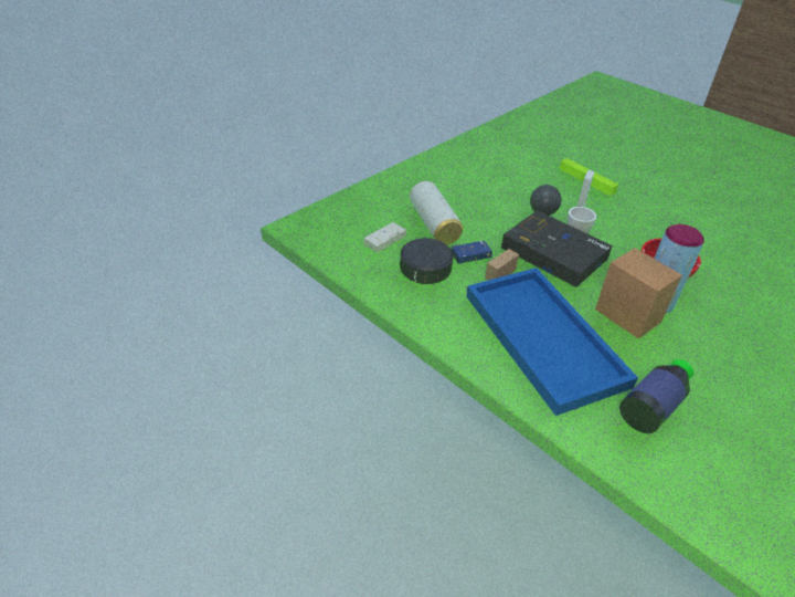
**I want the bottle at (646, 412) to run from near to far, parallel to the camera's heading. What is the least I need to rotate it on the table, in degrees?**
Approximately 45 degrees

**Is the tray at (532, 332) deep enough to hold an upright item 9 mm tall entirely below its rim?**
Yes

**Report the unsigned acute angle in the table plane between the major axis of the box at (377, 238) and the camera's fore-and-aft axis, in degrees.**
Approximately 44 degrees

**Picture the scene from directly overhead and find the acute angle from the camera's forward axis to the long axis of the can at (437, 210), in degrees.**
Approximately 20 degrees

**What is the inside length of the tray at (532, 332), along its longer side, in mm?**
Approximately 229 mm

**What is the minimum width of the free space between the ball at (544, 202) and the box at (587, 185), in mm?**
Approximately 37 mm

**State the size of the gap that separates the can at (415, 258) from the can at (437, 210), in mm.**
Approximately 17 mm

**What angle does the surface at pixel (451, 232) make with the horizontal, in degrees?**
Approximately 90 degrees

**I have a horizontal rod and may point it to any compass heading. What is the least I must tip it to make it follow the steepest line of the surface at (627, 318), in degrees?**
Approximately 90 degrees

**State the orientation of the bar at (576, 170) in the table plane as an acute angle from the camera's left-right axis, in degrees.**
Approximately 51 degrees

